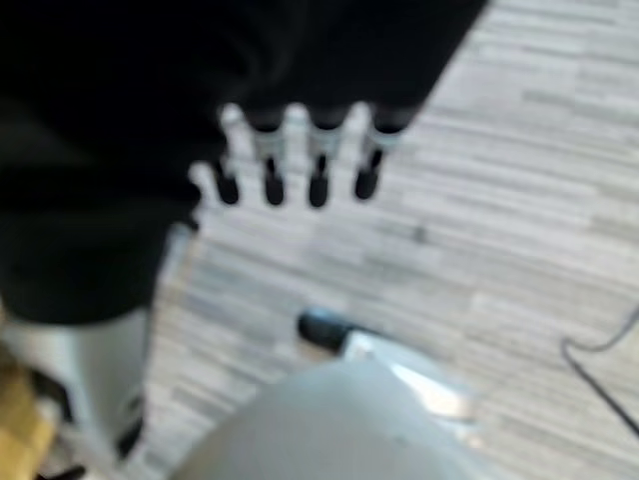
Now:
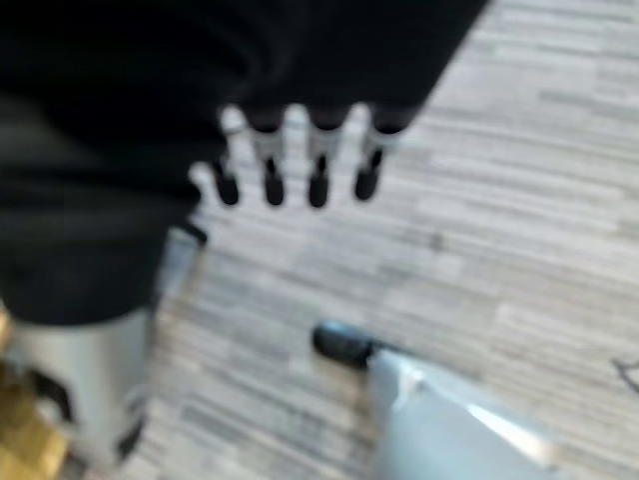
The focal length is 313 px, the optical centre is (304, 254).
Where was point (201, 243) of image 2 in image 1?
[193, 232]
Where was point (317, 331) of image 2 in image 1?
[302, 317]
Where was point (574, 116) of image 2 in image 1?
[554, 116]
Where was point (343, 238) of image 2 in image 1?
[330, 229]
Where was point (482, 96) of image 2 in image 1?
[467, 94]
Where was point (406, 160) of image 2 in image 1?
[393, 155]
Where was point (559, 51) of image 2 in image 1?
[543, 52]
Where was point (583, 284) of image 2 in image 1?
[555, 276]
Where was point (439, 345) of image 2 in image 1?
[417, 332]
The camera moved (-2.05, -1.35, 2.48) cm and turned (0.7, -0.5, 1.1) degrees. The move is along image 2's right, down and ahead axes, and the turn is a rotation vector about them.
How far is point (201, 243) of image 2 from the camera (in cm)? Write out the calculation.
In image 1: (193, 232)
Lens distortion: small
Corrected for the turn = (193, 232) rotated by (-0.7, 0.5, -1.1) degrees = (196, 238)
Shift in x = 196 − 201 = -5 px, too small to triangulate
Estimated depth ≈ 72.9 cm
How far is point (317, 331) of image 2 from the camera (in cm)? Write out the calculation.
In image 1: (302, 317)
Lens distortion: small
Corrected for the turn = (302, 317) rotated by (-0.7, 0.5, -1.1) degrees = (306, 321)
Shift in x = 306 − 317 = -11 px
Pixels from centre = 306 − 304 = 2 px
Depth = (focal length × move right − pixels from centre × move ahead) ÷ shift = (313 × (-2.05) − 2 × 2.48) ÷ (-11) = (-641.65 − 4.96) ÷ (-11) = -646.61 ÷ (-11) = 58.8 cm
